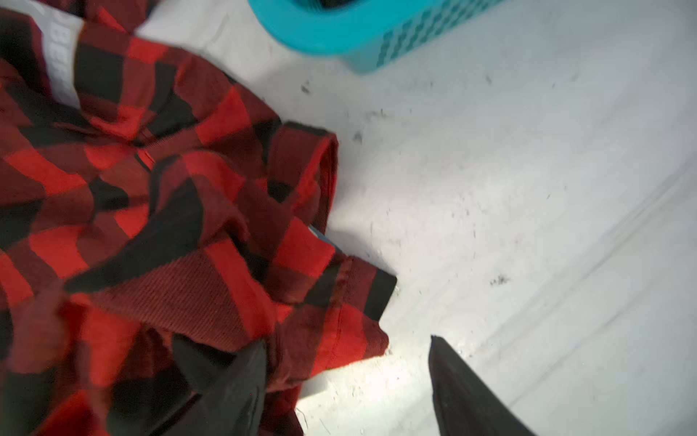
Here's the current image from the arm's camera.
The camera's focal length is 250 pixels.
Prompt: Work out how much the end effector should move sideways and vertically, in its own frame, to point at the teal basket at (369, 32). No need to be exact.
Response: Move 1 centimetre right and 10 centimetres up.

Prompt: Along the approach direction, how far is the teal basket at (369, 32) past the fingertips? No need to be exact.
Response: 5 centimetres ahead.

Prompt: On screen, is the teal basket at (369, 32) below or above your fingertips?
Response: The teal basket at (369, 32) appears above the fingertips in the image.

